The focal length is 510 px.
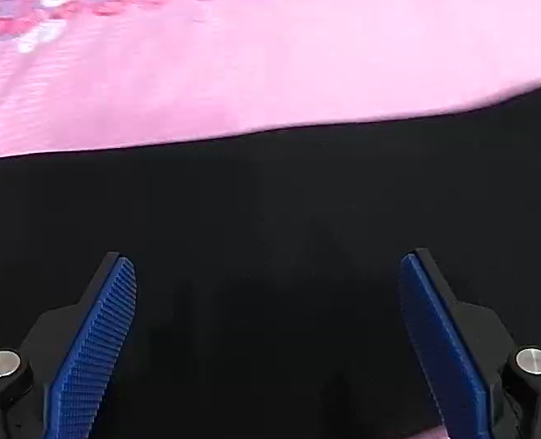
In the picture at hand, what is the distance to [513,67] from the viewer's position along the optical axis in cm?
25.2

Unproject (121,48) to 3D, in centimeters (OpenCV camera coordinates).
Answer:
(-9.4, -10.4, 29.5)

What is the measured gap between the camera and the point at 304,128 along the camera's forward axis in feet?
0.74

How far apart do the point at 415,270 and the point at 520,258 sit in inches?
3.58

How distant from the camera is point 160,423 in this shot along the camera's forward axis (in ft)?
0.53

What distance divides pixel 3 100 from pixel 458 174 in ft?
0.86

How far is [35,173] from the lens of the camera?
0.22 m

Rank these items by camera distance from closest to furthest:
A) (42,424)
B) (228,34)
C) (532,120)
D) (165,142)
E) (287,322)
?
(42,424), (287,322), (532,120), (165,142), (228,34)

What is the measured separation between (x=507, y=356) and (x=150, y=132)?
8.20 inches

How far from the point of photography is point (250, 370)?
0.555 feet

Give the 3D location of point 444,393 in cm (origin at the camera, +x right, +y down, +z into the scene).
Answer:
(3.2, 3.4, 8.9)

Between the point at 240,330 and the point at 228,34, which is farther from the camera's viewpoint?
the point at 228,34

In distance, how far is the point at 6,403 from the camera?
7.0cm

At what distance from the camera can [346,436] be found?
15.6cm

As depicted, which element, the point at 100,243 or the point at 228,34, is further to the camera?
the point at 228,34

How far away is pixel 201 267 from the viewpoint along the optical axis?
189mm

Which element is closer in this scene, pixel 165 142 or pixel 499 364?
pixel 499 364

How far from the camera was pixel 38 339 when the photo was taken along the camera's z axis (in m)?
0.09

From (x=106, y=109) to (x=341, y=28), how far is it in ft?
0.47

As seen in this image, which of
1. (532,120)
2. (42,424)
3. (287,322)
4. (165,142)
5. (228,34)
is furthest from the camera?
(228,34)

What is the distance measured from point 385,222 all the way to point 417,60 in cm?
12.0

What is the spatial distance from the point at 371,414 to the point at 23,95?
26.1 cm

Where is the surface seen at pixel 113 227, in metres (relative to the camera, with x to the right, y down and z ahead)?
(-0.064, 0.005, 0.202)
